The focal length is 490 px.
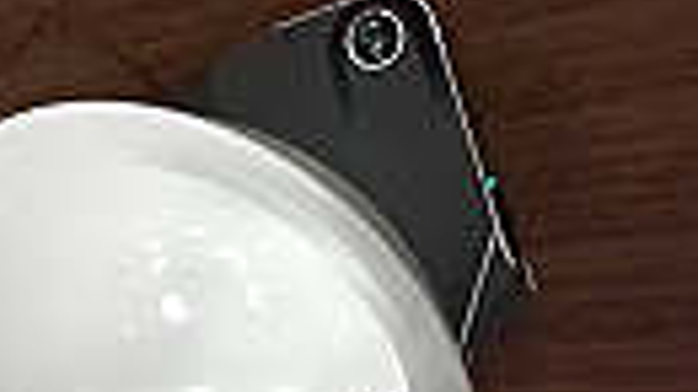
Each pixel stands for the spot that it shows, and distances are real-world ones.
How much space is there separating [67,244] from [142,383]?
0.053 meters

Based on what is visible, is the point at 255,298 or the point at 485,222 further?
the point at 485,222

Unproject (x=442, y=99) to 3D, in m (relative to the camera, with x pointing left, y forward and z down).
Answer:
(-0.084, 0.436, -0.087)

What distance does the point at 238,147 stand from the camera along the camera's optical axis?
0.139 metres

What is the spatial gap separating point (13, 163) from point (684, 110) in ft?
2.215

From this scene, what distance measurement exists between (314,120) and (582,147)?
28.9 cm

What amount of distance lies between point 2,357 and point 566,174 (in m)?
0.483

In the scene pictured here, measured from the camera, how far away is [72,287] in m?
0.162

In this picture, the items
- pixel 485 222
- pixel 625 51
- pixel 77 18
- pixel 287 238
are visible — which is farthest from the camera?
pixel 77 18

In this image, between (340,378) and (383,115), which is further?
(383,115)

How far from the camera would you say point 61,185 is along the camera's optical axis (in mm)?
154

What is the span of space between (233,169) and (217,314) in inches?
1.99

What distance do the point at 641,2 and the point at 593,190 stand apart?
0.248 meters

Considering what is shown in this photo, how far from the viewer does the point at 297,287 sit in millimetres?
159

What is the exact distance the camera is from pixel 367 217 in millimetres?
146

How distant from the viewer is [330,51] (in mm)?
480

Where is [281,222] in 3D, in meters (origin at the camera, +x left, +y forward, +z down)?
(0.021, 0.155, 0.009)

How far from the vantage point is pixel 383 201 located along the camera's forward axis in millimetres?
428

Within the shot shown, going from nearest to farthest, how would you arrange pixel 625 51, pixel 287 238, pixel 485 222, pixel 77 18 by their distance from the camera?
1. pixel 287 238
2. pixel 485 222
3. pixel 625 51
4. pixel 77 18

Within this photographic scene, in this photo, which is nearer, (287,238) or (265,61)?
(287,238)

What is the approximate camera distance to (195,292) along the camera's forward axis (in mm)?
161

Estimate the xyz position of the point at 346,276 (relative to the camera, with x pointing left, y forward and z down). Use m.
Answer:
(0.001, 0.146, 0.024)

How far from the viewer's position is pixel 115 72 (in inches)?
31.76
